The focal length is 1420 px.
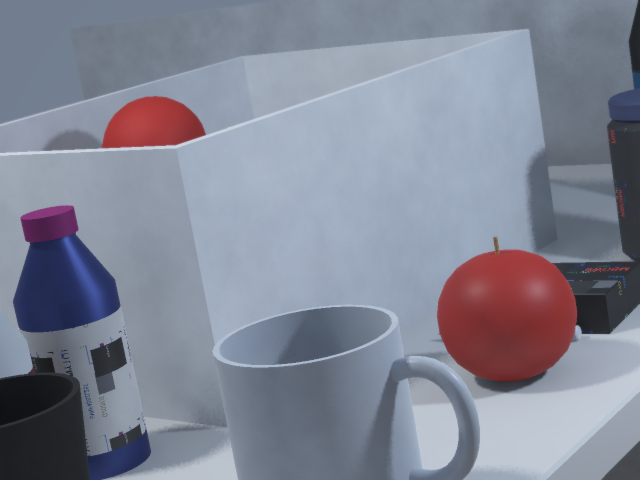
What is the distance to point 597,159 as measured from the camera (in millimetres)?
1429

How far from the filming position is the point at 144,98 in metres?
1.056

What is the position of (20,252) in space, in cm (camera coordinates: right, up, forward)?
(-19.4, -0.8, 91.7)

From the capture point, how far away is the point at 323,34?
157.4cm

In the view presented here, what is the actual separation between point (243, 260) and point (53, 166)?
0.134 meters

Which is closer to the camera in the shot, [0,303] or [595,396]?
[595,396]

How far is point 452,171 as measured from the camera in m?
1.019

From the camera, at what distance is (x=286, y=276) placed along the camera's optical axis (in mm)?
878

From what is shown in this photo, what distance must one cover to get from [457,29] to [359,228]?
594 mm

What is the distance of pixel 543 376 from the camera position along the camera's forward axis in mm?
835

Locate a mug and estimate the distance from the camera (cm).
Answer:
(333,398), 63.0 cm

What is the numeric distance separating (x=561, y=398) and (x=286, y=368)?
228 millimetres

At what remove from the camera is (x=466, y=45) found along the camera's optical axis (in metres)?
1.129

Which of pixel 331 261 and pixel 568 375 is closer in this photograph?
pixel 568 375

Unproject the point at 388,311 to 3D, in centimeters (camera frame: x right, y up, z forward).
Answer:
(3.3, -3.4, 68.2)

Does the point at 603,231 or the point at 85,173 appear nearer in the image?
the point at 85,173

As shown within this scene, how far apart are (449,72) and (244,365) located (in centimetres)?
43.6

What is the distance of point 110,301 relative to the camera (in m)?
0.789
